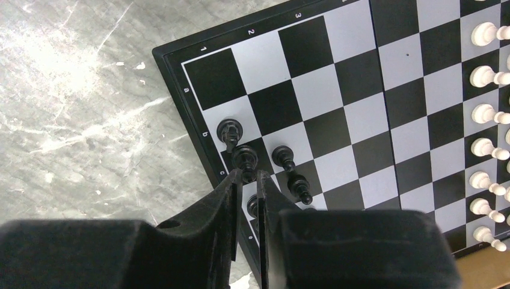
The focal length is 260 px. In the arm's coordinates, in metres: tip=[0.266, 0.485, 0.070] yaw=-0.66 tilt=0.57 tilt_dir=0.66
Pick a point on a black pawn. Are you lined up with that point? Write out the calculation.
Black pawn: pixel (229, 130)
Where the gripper would land: (243, 153)
Error right in the image ≈ -0.010 m
Error up in the image ≈ 0.021 m
Image right, in the arm's axes = (cos(yaw), sin(yaw)) = (cos(-0.66), sin(-0.66)) = (0.790, -0.613)
Image up, in the arm's axes = (-sin(yaw), cos(yaw)) = (0.613, 0.790)
Move = error right * image right + error up * image up = -0.010 * (0.790, -0.613) + 0.021 * (0.613, 0.790) = (0.005, 0.023) m
Goal = tip + move = (0.266, 0.485) + (0.005, 0.023) = (0.271, 0.508) m
Length of the move = sqrt(0.005^2 + 0.023^2) = 0.024 m
Lined up (within 0.02 m)? 0.024 >= 0.02, so no
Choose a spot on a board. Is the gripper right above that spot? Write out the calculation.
Board: pixel (337, 75)
Where the gripper would land: (243, 153)
Error right in the image ≈ 0.067 m
Error up in the image ≈ 0.053 m
Image right, in the arm's axes = (cos(yaw), sin(yaw)) = (cos(-0.66), sin(-0.66)) = (0.790, -0.613)
Image up, in the arm's axes = (-sin(yaw), cos(yaw)) = (0.613, 0.790)
Move = error right * image right + error up * image up = 0.067 * (0.790, -0.613) + 0.053 * (0.613, 0.790) = (0.085, 0.001) m
Goal = tip + move = (0.266, 0.485) + (0.085, 0.001) = (0.351, 0.486) m
Length of the move = sqrt(0.085^2 + 0.001^2) = 0.085 m
Lined up (within 0.02 m)? 0.085 >= 0.02, so no
